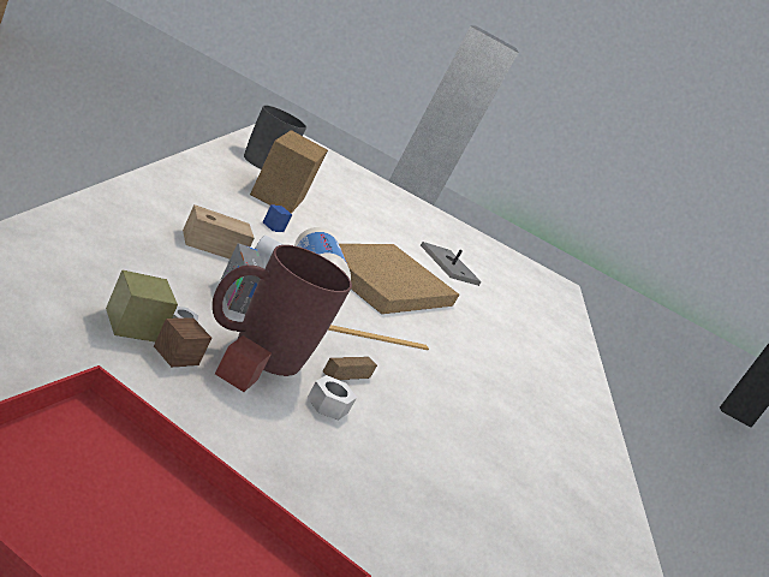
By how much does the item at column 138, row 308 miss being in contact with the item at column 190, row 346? 0.4 centimeters
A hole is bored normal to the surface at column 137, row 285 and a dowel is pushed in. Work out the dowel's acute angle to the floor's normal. 0°
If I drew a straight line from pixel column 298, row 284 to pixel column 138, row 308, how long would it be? 14.4 centimeters
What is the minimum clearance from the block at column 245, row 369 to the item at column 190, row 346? 1.6 centimeters
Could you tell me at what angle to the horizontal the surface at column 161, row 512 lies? 0°
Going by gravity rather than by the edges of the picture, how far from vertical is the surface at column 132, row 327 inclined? 0°
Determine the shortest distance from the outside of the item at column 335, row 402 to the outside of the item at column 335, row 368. 3.1 centimeters
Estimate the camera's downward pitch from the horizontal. 19°
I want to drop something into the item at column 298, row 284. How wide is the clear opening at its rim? 8.0 centimeters
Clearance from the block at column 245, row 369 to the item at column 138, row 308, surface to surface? 5.7 centimeters
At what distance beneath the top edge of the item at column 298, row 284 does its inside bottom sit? 10.3 centimeters
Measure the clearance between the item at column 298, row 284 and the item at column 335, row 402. 2.6 centimeters
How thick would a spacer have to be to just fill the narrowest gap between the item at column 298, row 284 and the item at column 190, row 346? 2.3 centimeters
